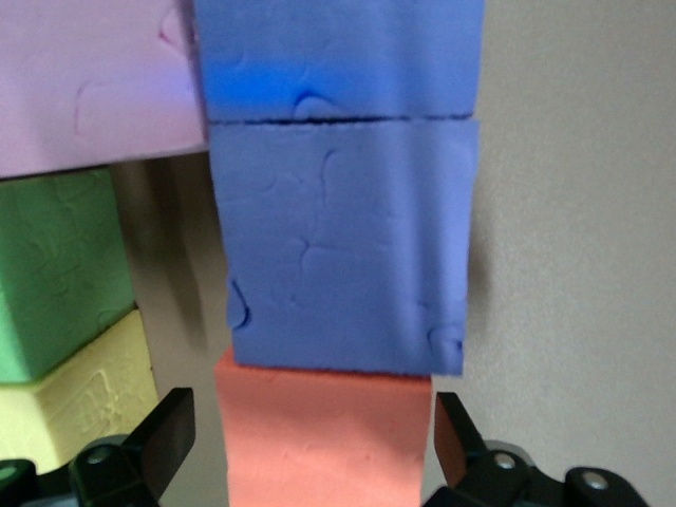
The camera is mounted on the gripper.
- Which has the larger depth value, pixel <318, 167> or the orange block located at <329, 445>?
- The orange block located at <329, 445> is further.
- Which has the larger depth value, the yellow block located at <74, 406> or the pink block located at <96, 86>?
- The yellow block is further.
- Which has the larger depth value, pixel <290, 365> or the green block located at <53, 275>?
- The green block located at <53, 275> is further.
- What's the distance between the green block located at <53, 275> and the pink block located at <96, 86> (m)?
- Close to 0.070 m.
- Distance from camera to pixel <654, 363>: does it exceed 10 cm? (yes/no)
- Yes.
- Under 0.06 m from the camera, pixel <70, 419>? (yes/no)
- No.
